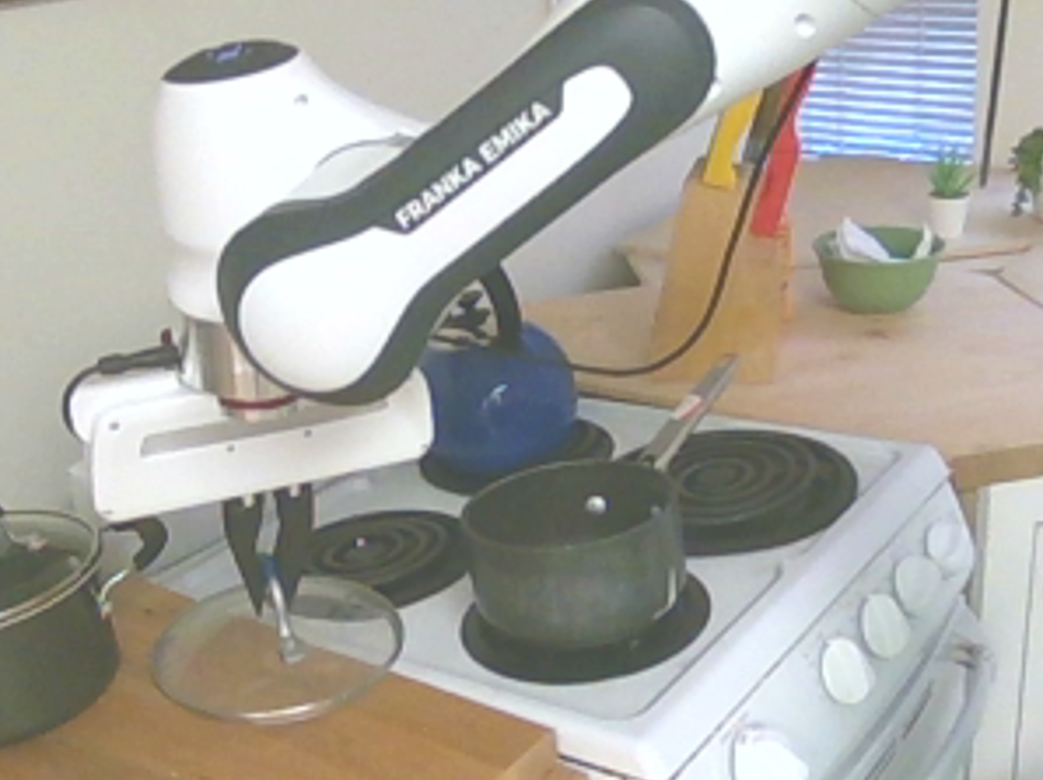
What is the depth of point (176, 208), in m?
0.706
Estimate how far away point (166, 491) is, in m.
0.791
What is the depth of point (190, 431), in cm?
78.2
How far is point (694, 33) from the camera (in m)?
0.561
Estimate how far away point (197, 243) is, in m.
0.711
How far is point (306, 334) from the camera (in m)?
0.618
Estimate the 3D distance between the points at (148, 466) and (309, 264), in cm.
22.8
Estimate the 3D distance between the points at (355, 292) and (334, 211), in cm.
3.6
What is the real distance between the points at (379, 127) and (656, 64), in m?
0.187
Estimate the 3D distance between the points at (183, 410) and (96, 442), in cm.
4.9
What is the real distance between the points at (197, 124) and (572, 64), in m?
0.216
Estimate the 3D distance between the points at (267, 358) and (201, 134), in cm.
13.0
